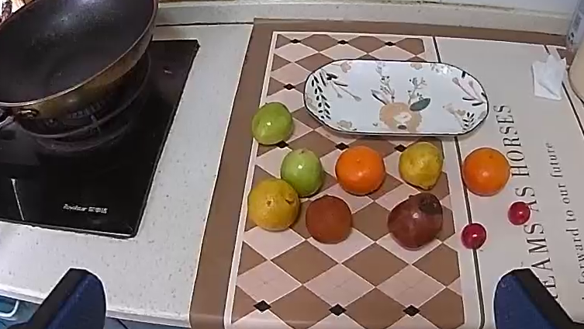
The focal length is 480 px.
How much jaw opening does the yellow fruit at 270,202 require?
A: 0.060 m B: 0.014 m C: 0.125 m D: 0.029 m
A
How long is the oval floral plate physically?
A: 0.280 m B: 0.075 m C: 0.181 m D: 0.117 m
A
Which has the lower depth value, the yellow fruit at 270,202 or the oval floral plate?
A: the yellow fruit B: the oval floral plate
A
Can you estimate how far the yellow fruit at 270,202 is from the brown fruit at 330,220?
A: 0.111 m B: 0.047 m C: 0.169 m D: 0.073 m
D
